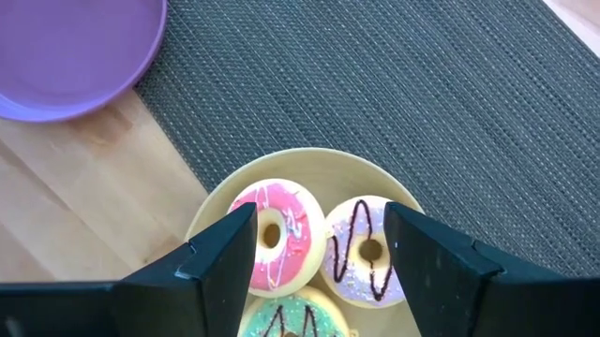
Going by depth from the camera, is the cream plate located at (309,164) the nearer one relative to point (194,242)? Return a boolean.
False
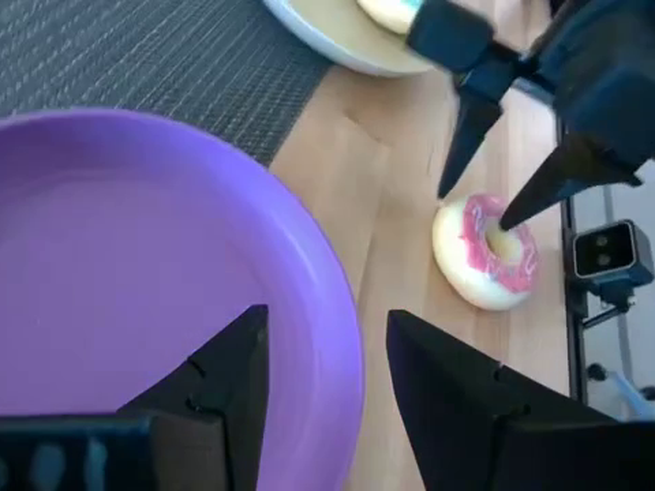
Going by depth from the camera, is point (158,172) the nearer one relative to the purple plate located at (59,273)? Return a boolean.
False
